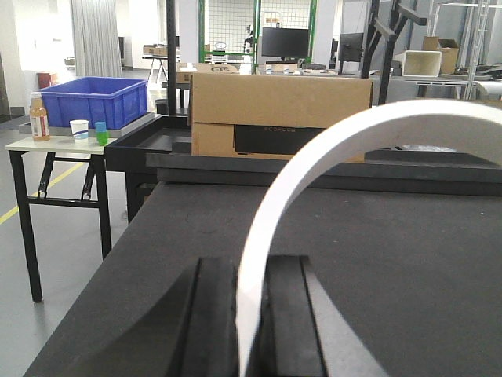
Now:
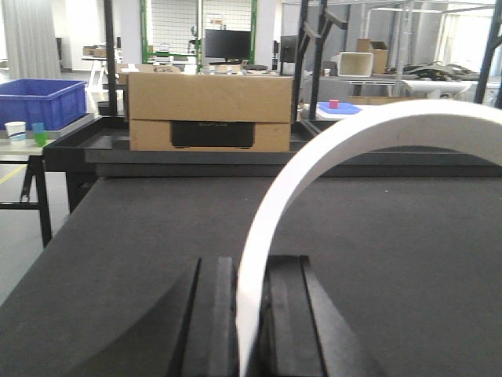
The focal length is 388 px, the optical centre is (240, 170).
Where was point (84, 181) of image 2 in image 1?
[142, 181]
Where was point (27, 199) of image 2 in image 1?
[88, 197]
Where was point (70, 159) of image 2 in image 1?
[130, 160]
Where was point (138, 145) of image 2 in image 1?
[200, 150]
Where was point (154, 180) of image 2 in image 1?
[215, 187]
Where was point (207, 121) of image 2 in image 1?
[273, 126]
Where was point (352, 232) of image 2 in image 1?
[446, 263]
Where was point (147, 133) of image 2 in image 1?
[209, 137]
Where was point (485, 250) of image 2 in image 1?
out of view
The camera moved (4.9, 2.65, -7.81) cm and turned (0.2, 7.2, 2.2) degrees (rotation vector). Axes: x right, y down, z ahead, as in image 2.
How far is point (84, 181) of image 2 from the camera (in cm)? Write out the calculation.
Match in image 1: (142, 181)
Lens distortion: small
Corrected for the turn = (142, 181) rotated by (-0.2, -7.2, -2.2) degrees = (89, 188)
Disparity in y = 188 - 181 = 7 px, too small to triangulate
Depth ≈ 163.3 cm
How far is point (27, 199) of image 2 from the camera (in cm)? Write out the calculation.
Match in image 1: (88, 197)
Lens distortion: small
Corrected for the turn = (88, 197) rotated by (-0.2, -7.2, -2.2) degrees = (30, 207)
Disparity in y = 207 - 199 = 8 px, too small to triangulate
Depth ≈ 168.1 cm
